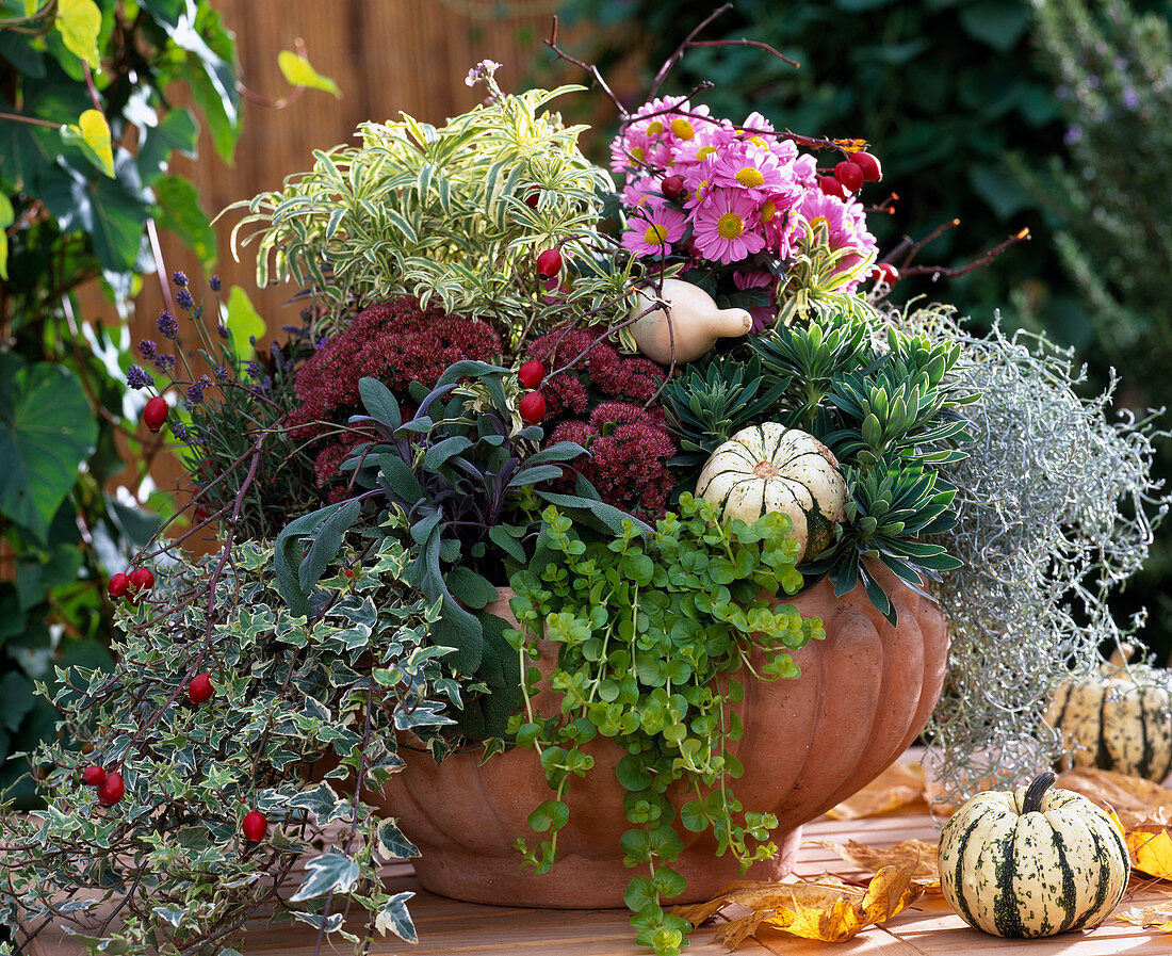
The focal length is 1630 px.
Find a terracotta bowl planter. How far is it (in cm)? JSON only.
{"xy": [775, 757], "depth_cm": 95.0}
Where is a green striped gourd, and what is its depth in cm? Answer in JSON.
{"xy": [1032, 860], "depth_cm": 91.5}
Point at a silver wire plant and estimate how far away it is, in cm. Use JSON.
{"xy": [1031, 549], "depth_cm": 107.8}
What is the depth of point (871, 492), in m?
0.939
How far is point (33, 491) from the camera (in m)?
1.321
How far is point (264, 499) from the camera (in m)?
1.065
